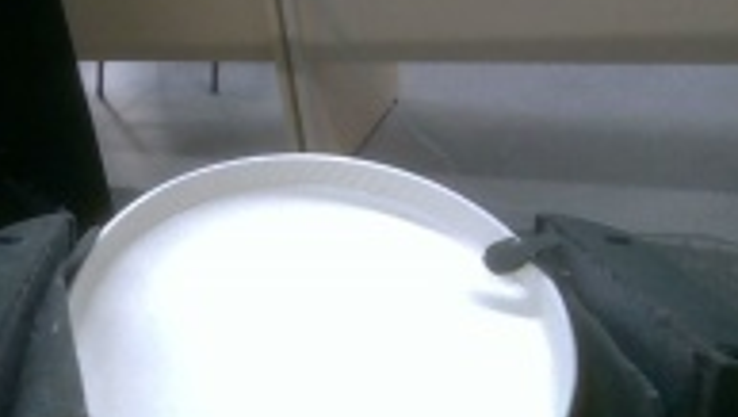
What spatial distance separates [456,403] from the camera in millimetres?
85

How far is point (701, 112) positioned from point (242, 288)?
6.996ft

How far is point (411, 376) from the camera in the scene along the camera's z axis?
8.7 centimetres

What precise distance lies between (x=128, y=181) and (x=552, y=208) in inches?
39.69

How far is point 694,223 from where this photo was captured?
1.700 meters

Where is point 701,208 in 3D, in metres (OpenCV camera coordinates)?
(0.632, 0.001, 1.739)

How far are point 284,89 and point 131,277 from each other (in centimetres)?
171.2

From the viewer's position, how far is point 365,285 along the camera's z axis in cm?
9.6

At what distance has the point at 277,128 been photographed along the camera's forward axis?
2214mm

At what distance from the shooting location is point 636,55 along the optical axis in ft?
5.115

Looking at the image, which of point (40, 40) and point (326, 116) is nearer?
point (40, 40)

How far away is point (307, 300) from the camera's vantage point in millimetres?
93

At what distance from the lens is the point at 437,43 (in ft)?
5.431

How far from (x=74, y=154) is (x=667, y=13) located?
1.047 m

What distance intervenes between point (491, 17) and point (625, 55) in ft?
0.791

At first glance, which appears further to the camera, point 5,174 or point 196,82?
point 196,82

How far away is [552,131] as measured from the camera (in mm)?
2056

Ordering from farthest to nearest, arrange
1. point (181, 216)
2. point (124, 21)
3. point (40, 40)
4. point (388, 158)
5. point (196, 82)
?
1. point (196, 82)
2. point (388, 158)
3. point (124, 21)
4. point (40, 40)
5. point (181, 216)

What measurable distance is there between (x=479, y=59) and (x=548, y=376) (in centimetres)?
159.9

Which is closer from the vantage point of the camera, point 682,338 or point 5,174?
point 682,338

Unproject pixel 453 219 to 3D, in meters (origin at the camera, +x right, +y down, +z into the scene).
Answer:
(0.010, 0.001, 0.110)

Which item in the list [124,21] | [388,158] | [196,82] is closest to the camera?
[124,21]

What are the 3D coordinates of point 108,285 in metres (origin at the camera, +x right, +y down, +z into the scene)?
(-0.029, 0.009, 0.091)
